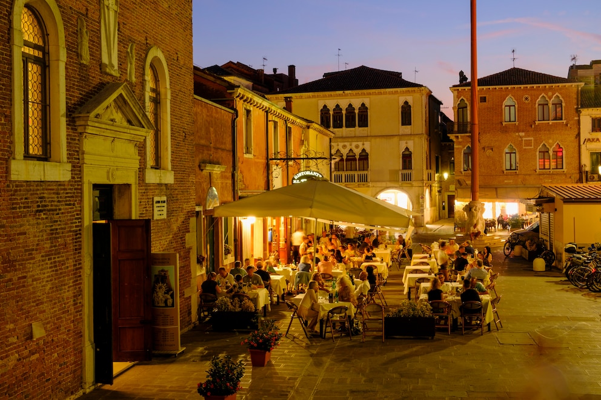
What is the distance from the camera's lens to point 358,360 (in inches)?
452

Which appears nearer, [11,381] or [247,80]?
[11,381]

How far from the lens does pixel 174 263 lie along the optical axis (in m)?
11.1

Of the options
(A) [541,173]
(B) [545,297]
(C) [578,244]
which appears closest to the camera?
(B) [545,297]

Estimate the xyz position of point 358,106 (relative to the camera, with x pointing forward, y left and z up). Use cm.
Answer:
(4969, -450, 726)

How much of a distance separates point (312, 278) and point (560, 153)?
37.1m

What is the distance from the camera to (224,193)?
1819 cm

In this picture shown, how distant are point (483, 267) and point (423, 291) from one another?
272 cm

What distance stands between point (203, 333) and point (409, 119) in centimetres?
3804

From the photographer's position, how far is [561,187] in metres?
26.0

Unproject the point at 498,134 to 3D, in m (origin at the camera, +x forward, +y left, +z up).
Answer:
(47.06, -14.58, 4.82)

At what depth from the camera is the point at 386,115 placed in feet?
161

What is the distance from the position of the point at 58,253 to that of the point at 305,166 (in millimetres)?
21621

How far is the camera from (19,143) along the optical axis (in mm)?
8094

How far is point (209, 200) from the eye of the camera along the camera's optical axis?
16.6m

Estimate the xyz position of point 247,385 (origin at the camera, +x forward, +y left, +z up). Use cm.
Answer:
(996, 83, -289)

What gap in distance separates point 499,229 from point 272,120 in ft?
92.0

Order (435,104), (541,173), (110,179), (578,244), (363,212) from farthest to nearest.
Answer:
(435,104), (541,173), (578,244), (363,212), (110,179)

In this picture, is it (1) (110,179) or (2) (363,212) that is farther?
(2) (363,212)

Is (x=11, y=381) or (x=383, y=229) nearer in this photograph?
(x=11, y=381)

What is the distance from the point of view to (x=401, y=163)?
162 ft

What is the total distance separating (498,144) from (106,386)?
4170 centimetres

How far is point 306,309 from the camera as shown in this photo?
43.2 ft
